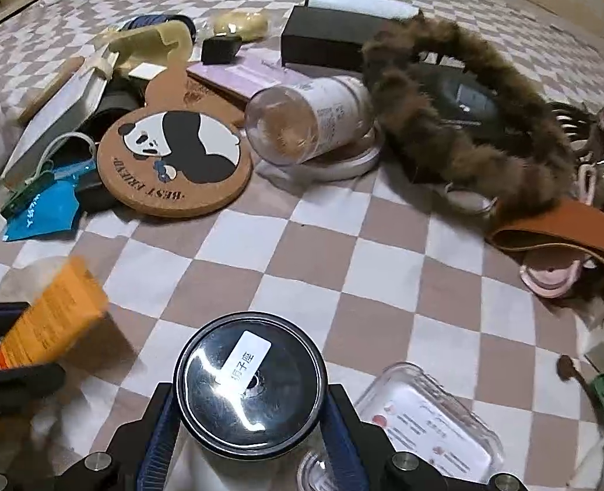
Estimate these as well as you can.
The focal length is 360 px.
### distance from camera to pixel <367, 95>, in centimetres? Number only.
22.3

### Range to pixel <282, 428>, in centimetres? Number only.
9.4

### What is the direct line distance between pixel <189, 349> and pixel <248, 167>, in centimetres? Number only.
13.9

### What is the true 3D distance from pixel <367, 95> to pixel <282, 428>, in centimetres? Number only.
20.6

